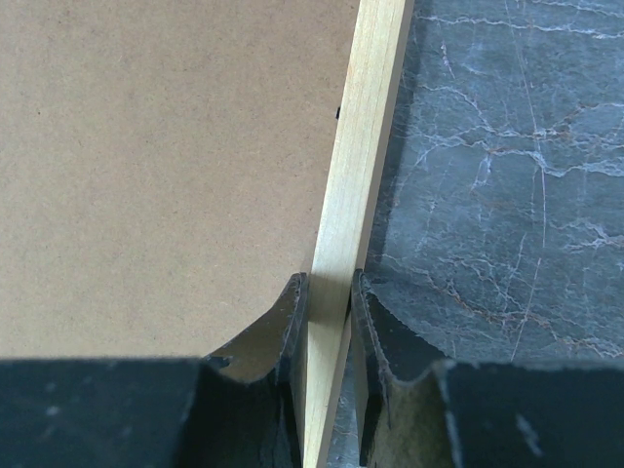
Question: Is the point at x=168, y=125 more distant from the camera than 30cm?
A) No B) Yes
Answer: A

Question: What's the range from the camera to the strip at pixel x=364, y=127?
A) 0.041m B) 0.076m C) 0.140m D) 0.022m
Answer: C

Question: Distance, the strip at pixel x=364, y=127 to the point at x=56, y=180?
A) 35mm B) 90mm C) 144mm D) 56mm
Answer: C

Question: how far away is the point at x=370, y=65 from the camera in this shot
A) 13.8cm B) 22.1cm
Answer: A

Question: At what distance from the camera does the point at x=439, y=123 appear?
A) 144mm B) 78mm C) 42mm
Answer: A

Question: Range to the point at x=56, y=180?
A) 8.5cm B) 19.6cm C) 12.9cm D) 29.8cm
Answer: B

